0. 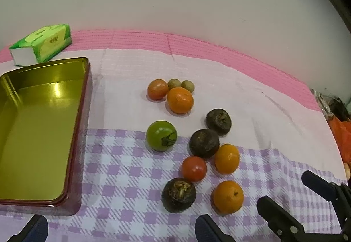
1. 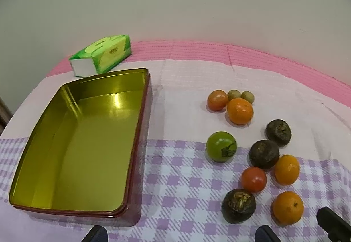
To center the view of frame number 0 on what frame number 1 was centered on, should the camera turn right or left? Left
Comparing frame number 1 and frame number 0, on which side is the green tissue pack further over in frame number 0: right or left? Left
